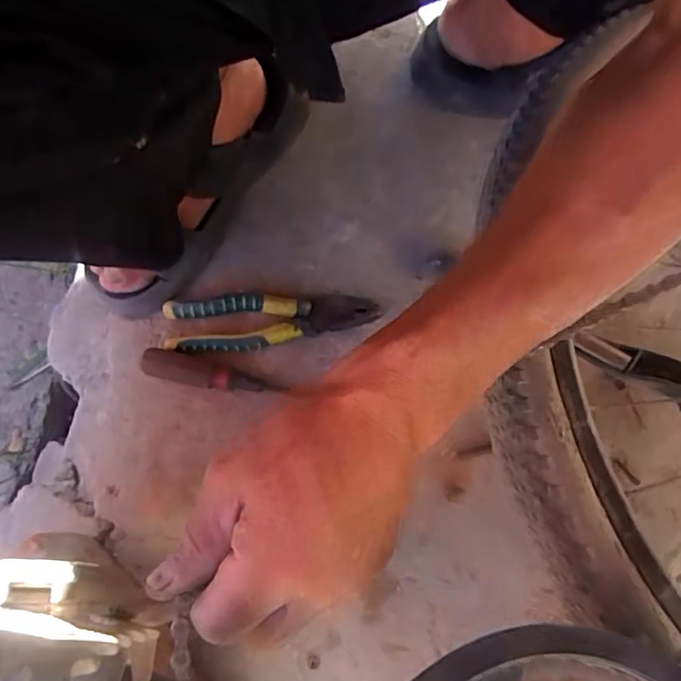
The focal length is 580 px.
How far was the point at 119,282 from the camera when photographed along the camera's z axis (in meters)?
0.539

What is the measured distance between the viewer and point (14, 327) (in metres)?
0.761

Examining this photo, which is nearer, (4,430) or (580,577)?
(580,577)

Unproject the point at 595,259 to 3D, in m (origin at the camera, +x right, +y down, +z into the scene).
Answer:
(0.109, -0.033, 0.249)

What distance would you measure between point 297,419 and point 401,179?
41.5 centimetres

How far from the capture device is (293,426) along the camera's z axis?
0.751 ft

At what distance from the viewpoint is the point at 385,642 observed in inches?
18.00

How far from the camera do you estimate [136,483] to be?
0.507 metres

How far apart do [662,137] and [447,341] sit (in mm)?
118

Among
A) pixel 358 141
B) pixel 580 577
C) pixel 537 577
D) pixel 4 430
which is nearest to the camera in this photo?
pixel 580 577

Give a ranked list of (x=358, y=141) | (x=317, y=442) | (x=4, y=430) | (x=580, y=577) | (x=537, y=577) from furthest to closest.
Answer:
(x=4, y=430), (x=358, y=141), (x=537, y=577), (x=580, y=577), (x=317, y=442)

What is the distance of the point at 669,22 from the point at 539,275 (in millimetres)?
130

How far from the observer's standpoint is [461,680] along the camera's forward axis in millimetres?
194

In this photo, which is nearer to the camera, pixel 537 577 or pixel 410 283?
pixel 537 577

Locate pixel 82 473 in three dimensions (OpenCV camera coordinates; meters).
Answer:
(-0.235, 0.124, 0.525)

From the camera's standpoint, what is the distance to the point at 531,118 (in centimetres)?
39.3

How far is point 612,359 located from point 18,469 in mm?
677

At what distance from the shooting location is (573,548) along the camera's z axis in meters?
0.277

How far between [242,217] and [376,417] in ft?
1.289

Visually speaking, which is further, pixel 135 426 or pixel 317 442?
pixel 135 426

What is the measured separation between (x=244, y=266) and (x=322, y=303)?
88 mm

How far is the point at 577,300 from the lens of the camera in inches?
9.97

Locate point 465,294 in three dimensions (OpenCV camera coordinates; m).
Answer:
(0.052, -0.018, 0.242)
